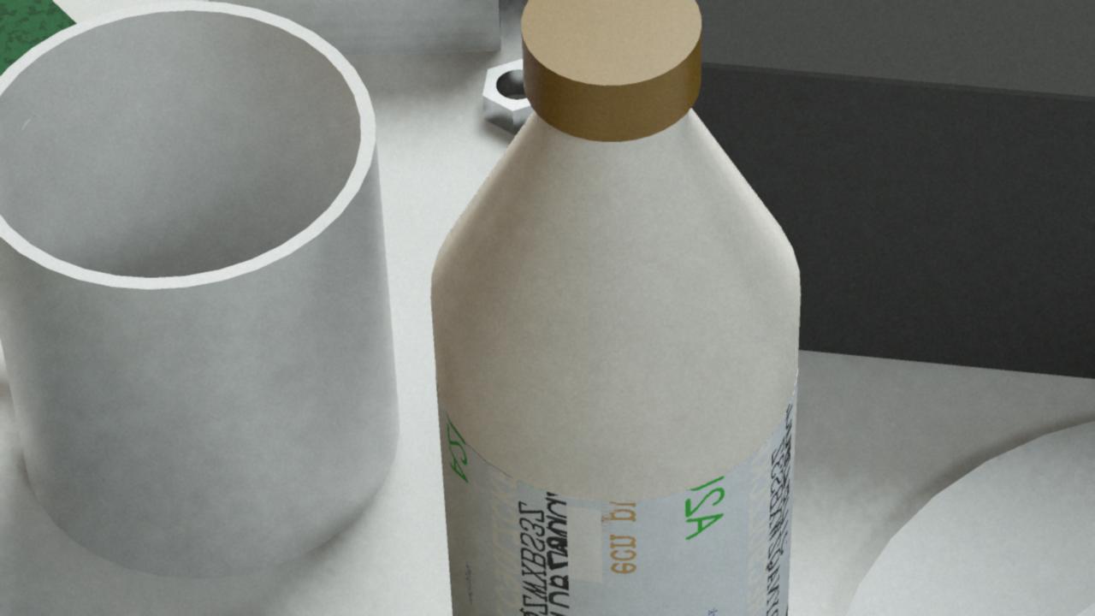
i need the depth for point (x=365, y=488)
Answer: 790 mm.
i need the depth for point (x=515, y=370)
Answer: 618 mm.
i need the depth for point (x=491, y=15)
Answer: 885 mm.
